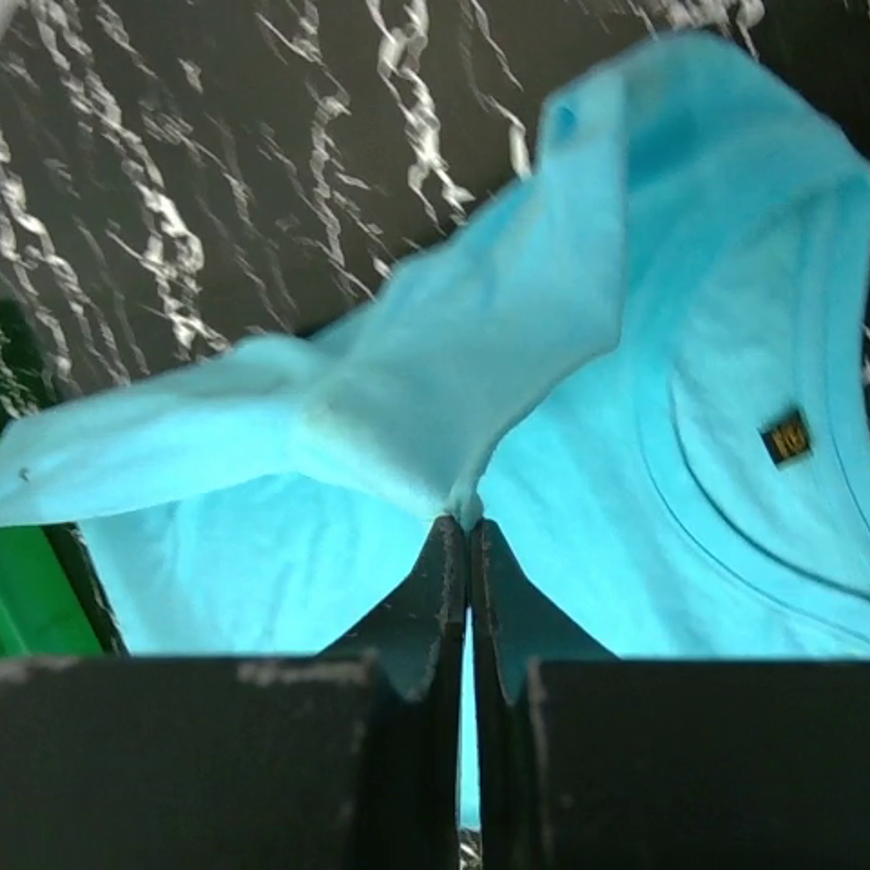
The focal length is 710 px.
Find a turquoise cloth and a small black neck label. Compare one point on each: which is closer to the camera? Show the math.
Turquoise cloth: pixel (591, 434), depth ≈ 31.8 cm
Small black neck label: pixel (785, 443), depth ≈ 27.5 cm
Compare the depths: 27.5 < 31.8
Answer: small black neck label
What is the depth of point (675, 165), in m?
0.266
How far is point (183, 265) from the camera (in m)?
0.440
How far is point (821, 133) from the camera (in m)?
0.235
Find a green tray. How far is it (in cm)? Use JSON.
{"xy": [4, 599], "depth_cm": 60.3}
